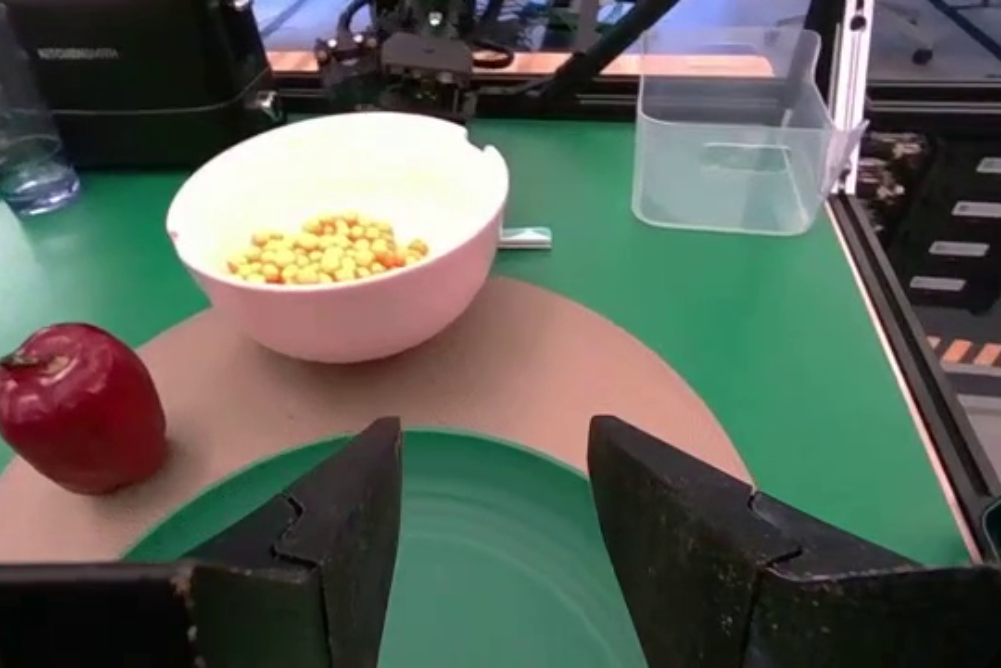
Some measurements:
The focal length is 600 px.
Set the gripper width for the red apple at (x=78, y=403): how wide is it?
85 mm
Depth of the red apple at (x=78, y=403) from the viewer?
255 mm
Please estimate how far the red apple at (x=78, y=403) lies from the round beige placemat at (x=566, y=381).
241 mm
